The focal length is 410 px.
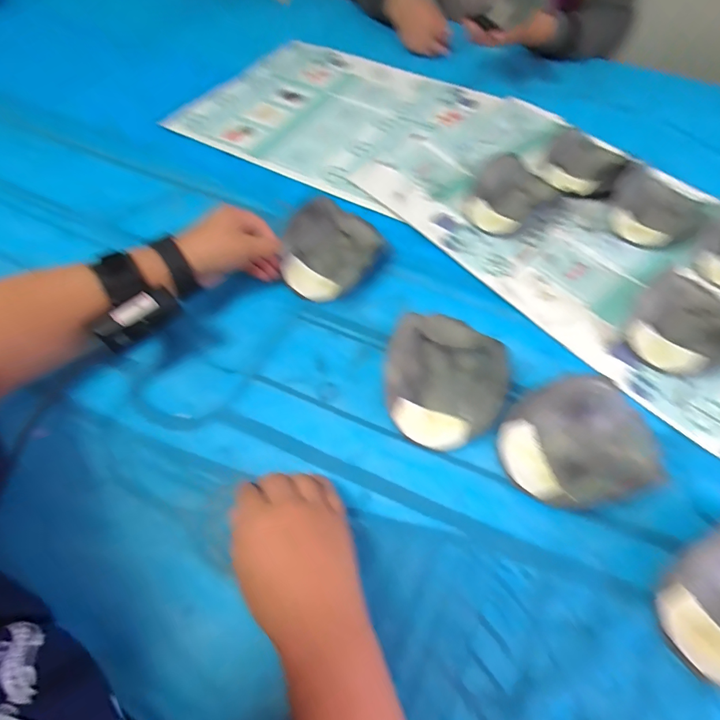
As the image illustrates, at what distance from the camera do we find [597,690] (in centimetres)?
30.2

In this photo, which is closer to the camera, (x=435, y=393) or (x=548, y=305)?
(x=435, y=393)

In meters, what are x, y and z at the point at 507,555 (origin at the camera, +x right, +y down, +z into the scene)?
(0.120, 0.160, 0.344)

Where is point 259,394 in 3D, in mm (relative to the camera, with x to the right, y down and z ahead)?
(-101, 34, 410)

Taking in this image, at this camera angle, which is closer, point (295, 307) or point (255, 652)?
point (255, 652)

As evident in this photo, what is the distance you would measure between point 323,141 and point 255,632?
2.142 feet

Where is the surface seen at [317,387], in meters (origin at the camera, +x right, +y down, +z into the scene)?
(-0.043, 0.028, 0.416)

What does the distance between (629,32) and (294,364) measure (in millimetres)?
1108

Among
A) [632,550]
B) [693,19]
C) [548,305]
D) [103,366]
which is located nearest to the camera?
[632,550]

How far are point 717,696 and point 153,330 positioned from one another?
51.6 centimetres

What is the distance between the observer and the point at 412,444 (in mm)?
390

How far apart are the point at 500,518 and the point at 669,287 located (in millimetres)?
333

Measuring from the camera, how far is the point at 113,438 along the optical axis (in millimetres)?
381

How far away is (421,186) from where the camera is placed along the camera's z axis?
61.1cm

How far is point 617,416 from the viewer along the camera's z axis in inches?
15.34

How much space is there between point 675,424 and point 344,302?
353 mm

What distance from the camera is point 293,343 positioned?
17.40 inches

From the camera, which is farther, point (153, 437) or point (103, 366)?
point (103, 366)

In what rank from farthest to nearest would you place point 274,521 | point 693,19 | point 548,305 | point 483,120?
point 693,19
point 483,120
point 548,305
point 274,521

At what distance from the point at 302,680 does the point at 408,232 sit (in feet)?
1.515

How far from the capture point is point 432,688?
0.973 ft

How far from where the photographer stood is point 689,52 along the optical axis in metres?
0.858

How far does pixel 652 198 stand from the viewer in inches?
22.06
